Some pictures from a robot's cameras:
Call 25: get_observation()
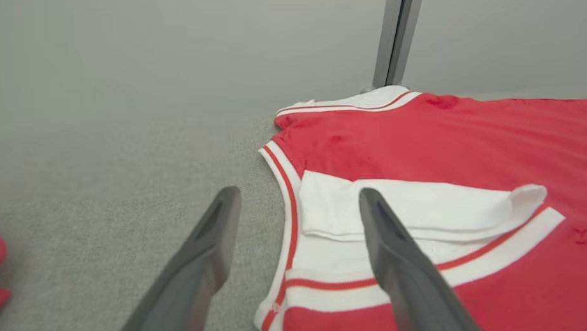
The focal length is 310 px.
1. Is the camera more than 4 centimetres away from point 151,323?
yep
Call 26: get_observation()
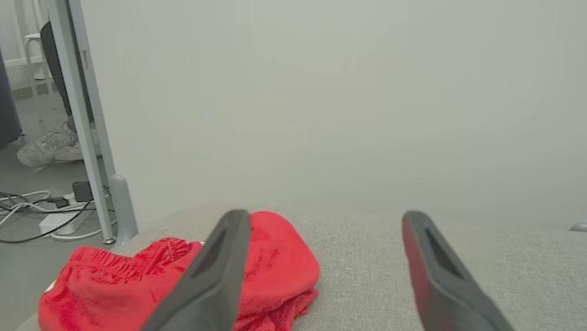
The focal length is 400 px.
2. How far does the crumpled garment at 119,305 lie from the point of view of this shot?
24.5 centimetres
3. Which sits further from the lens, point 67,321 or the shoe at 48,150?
the shoe at 48,150
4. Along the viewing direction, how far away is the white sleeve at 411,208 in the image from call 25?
18.0 centimetres
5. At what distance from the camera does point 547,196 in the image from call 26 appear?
65.4 centimetres
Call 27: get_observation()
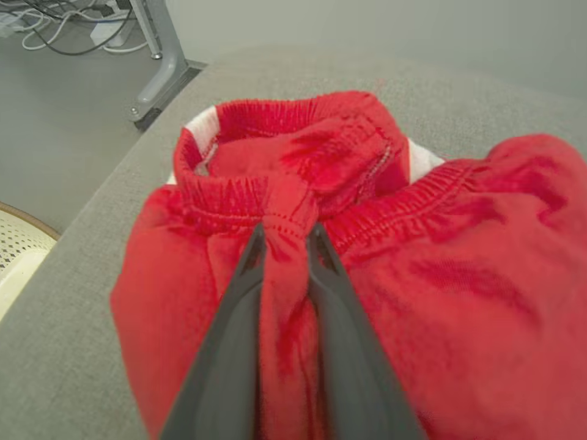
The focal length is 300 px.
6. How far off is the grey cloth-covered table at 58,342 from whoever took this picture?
14.9 centimetres
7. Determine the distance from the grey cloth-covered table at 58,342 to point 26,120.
92.2 centimetres
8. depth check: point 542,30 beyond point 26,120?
nope
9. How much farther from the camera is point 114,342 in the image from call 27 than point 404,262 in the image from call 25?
7.0 centimetres
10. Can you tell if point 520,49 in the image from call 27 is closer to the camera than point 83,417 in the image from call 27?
nope
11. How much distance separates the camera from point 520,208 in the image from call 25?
16.3 centimetres
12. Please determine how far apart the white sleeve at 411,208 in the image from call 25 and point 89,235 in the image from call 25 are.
19.3 centimetres
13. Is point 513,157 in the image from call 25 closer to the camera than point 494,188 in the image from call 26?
yep
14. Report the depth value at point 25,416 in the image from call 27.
13.3 centimetres
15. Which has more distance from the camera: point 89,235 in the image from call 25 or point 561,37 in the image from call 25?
point 561,37 in the image from call 25
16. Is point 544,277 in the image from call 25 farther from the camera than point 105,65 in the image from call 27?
nope
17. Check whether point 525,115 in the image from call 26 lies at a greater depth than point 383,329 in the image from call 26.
yep
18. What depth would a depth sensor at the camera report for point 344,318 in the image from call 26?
29.0 centimetres
